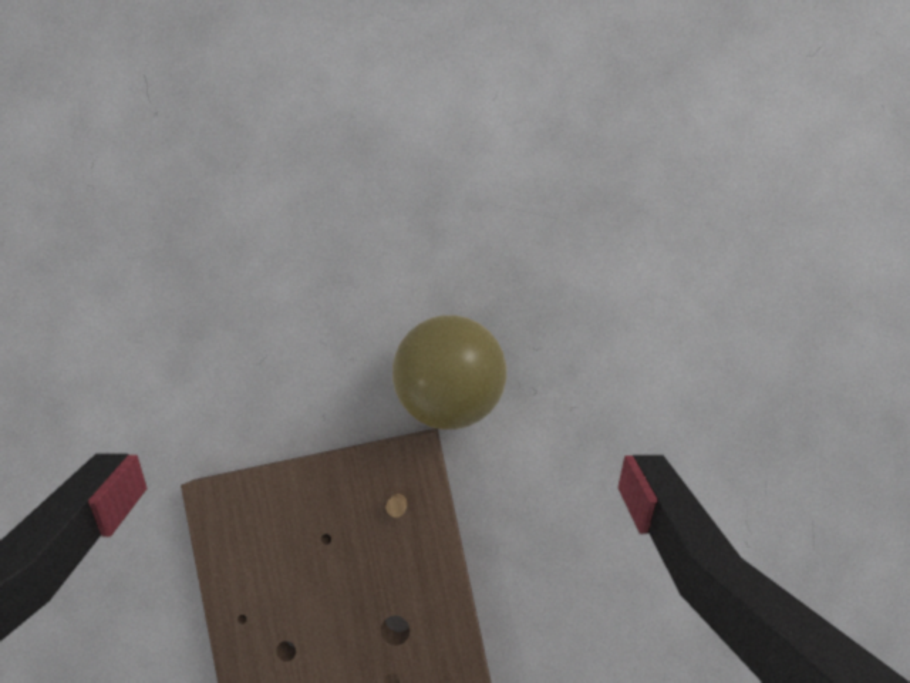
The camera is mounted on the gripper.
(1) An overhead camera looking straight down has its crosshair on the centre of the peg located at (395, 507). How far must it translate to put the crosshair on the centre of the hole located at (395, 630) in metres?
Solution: 0.065
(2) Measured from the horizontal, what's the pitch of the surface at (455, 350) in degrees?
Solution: 23
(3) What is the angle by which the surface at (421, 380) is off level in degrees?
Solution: 25
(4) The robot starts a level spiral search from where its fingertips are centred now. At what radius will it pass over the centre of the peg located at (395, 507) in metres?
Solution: 0.054
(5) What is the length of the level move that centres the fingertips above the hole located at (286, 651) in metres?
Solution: 0.149
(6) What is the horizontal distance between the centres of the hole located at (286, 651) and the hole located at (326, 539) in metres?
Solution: 0.061
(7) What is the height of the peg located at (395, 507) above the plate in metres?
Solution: 0.006
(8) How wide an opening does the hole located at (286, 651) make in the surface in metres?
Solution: 0.011
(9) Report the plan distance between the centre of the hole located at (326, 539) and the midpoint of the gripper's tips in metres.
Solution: 0.090
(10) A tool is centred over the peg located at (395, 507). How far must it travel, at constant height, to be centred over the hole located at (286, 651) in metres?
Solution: 0.096
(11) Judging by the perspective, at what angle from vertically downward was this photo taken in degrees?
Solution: 3
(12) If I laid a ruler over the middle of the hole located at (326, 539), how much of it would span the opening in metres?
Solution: 0.006
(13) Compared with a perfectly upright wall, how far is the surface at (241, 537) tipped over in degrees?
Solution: 90
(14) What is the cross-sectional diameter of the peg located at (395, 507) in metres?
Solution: 0.010
